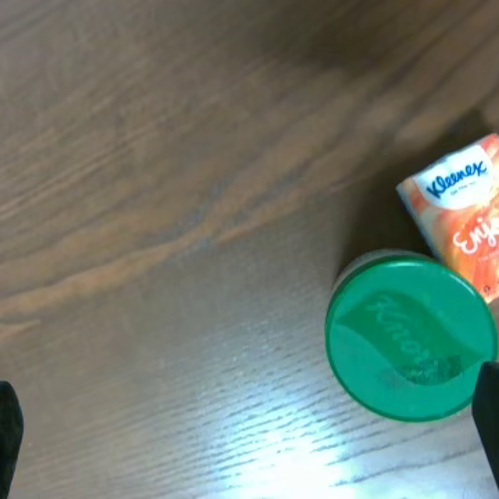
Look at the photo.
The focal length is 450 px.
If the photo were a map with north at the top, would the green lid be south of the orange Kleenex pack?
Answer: yes
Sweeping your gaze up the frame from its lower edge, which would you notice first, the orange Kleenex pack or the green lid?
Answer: the green lid
